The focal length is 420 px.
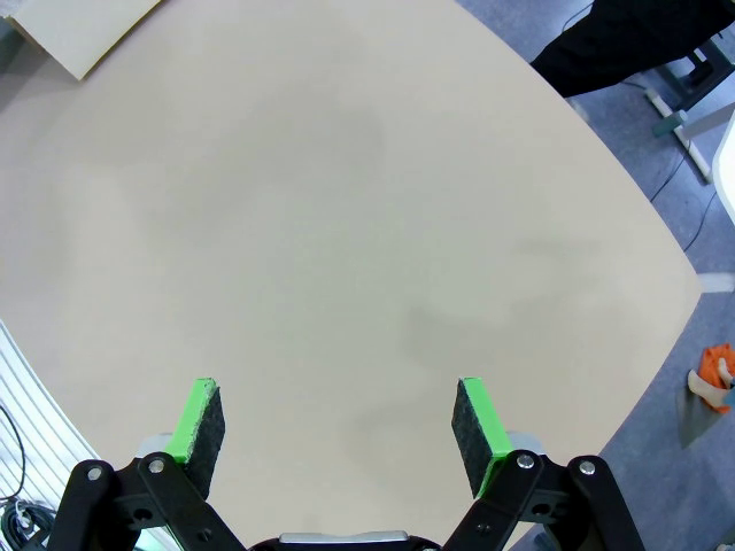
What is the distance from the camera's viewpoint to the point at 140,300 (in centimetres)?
34.0

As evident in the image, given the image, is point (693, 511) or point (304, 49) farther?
point (693, 511)

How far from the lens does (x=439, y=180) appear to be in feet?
1.207

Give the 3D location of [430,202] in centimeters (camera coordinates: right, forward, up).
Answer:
(5.5, 36.6, 7.3)

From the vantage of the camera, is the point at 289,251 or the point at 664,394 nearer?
the point at 289,251

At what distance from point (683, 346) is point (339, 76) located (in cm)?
167.6

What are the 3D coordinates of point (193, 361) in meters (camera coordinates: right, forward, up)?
(-0.155, 0.342, -0.069)

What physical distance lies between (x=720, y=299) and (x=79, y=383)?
210.8cm

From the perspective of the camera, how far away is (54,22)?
25.2 cm

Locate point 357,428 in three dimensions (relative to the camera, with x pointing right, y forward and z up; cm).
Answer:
(-0.9, 35.2, -12.8)

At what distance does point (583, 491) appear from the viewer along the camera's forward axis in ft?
0.264

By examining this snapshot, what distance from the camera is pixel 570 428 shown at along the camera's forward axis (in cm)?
36.9

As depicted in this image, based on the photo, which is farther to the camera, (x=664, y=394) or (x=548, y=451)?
(x=664, y=394)

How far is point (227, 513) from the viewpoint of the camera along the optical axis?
0.338 metres

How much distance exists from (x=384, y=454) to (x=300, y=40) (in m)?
0.400

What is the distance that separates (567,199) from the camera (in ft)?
1.246

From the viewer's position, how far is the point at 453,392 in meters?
0.360

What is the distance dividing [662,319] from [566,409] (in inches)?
6.24

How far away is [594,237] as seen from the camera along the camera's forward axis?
38.1 centimetres

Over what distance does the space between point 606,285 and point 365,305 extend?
0.817 feet

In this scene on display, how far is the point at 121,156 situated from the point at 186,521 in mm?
377
